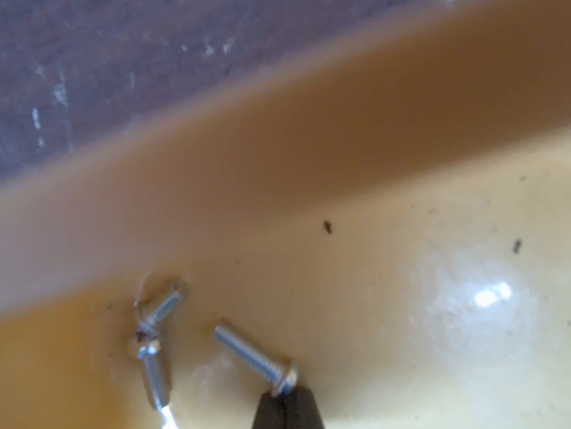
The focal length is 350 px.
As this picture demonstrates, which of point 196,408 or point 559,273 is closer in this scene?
point 559,273

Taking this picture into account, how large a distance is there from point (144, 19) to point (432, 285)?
0.085m

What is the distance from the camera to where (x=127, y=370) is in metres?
0.101

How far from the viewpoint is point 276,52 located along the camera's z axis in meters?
0.074

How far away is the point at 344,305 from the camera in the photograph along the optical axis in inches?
3.44

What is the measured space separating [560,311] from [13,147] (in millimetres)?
135

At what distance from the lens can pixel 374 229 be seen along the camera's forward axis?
82mm

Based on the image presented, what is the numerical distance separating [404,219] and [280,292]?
34 millimetres

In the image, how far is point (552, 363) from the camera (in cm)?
8.4

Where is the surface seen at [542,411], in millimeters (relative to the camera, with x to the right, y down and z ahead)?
(62, 45, 88)

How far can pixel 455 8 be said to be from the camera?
0.225 ft

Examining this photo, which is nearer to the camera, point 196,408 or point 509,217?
point 509,217

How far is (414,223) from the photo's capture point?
80mm

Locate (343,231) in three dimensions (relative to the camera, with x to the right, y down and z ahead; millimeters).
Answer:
(14, 4, 83)

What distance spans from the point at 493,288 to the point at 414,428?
0.134 feet

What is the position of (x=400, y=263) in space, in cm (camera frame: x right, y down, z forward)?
(2.7, 1.1, 8.3)

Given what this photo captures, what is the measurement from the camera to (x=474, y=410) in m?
0.090

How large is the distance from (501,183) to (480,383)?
4.7cm

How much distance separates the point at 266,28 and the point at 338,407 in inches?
3.50

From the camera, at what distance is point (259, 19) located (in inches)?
2.85

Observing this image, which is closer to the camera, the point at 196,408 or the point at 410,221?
the point at 410,221
